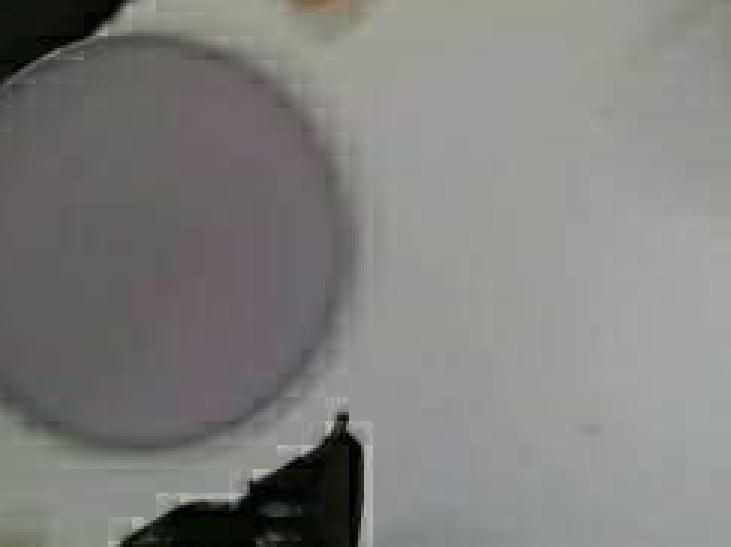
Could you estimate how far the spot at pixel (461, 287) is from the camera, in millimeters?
565 mm
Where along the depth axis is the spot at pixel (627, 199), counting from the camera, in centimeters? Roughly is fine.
56 cm
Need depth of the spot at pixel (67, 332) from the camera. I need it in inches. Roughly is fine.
22 in
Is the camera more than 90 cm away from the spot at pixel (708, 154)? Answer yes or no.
No
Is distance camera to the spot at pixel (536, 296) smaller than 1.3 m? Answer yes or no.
Yes
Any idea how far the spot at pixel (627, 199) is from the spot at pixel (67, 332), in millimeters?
349 mm
